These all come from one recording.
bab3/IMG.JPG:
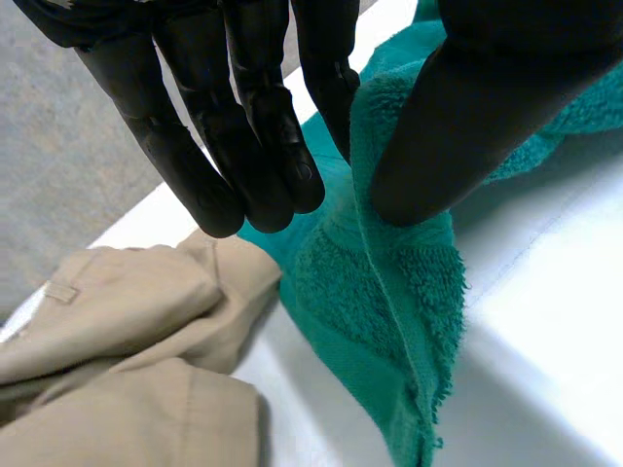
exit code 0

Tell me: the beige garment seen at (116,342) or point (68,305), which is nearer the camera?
beige garment seen at (116,342)
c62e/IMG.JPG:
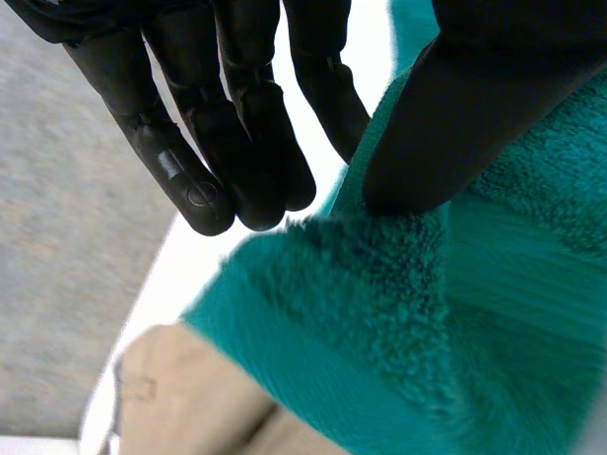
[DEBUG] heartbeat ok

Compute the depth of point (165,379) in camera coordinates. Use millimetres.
342
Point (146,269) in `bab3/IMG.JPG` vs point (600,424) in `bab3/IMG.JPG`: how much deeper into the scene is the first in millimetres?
115
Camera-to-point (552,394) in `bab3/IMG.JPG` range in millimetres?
150
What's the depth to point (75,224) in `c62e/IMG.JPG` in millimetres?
546
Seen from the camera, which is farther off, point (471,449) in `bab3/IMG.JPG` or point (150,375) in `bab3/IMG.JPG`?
point (150,375) in `bab3/IMG.JPG`
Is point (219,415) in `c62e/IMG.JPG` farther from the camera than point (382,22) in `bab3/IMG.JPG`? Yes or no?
no
